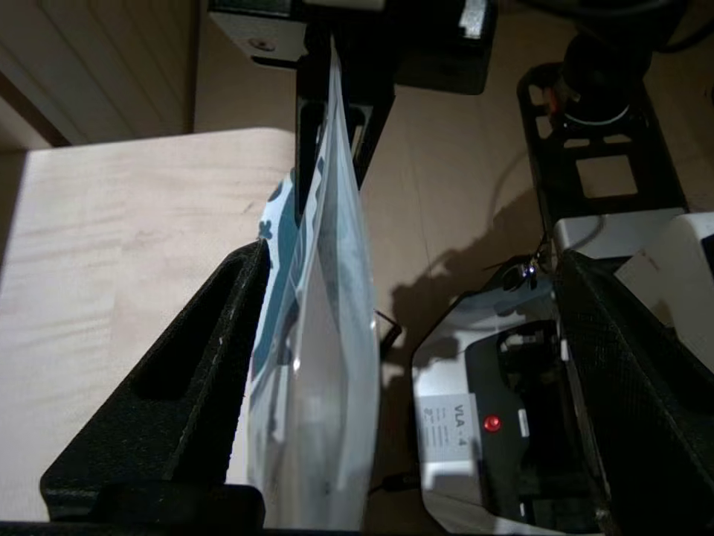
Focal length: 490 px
Input: Need to know if the spot at (542,180) is further from the camera than the spot at (188,34). Reply YES or NO.
Output: NO.
Input: the spot at (529,336) further from lens than the spot at (668,77)
Reply YES or NO.
Output: NO.
Input: how far apart the spot at (223,165) and the spot at (188,34)
Answer in feet.
Output: 4.1
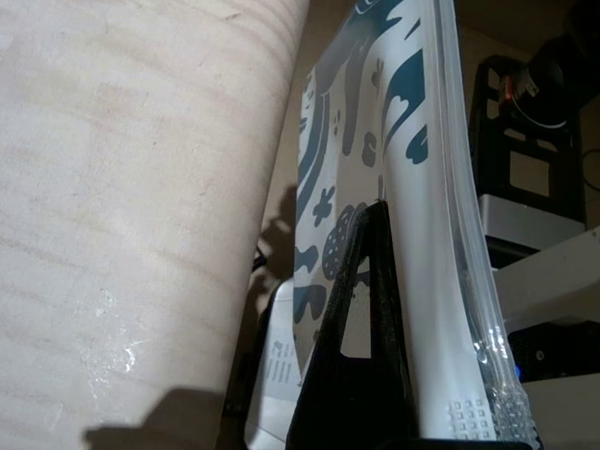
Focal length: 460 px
Input: Need to know if the spot at (188,370) is further from the camera than the spot at (61,47). Reply YES or NO.
Output: NO.
Input: the spot at (133,173) further from lens than the spot at (191,2)
Reply YES or NO.
Output: NO.
Input: how far apart the spot at (188,370) and the spot at (8,100)
Answer in feet.
Output: 0.5
